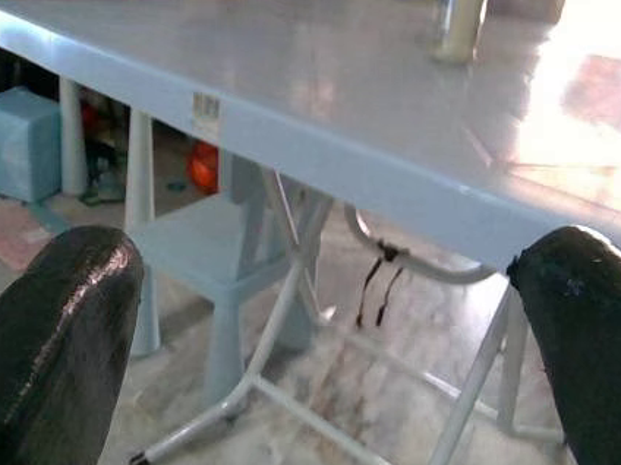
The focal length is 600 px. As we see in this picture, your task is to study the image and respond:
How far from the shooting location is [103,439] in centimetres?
9.0

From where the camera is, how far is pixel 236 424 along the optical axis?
1097mm

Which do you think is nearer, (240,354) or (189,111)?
(189,111)

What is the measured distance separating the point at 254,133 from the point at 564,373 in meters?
0.350

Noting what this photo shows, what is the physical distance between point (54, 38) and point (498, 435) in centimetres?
102.6

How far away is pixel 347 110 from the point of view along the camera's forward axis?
421 mm

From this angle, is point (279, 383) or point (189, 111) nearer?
point (189, 111)

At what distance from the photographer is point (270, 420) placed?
111.6 centimetres

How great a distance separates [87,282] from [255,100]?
353mm

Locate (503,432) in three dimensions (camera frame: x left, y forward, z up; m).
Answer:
(-0.349, 1.104, -0.363)

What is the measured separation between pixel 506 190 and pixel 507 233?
0.023 meters

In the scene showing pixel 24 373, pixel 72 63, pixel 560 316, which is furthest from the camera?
pixel 72 63

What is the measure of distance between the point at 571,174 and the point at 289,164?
0.177 metres

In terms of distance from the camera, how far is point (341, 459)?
1.061 meters

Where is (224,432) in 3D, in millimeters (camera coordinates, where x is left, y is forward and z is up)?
(155, 1077, -360)

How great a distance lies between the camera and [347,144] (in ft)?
1.220

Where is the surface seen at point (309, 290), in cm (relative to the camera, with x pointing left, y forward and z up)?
(0.2, 107.0, -10.2)

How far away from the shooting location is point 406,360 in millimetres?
1313

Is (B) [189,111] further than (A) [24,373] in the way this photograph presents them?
Yes

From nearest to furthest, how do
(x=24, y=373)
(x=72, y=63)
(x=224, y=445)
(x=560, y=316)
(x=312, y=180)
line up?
(x=24, y=373) → (x=560, y=316) → (x=312, y=180) → (x=72, y=63) → (x=224, y=445)

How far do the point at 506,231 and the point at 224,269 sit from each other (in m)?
0.744

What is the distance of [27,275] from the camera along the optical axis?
0.082m

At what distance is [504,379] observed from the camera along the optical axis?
0.961 metres
